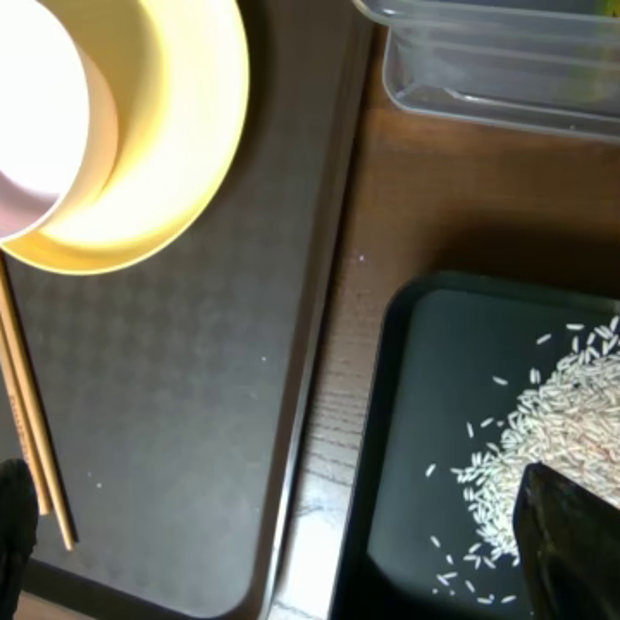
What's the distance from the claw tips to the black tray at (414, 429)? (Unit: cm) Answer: 18.8 cm
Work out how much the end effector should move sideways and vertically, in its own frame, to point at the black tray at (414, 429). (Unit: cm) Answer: 6.9 cm right / 9.3 cm down
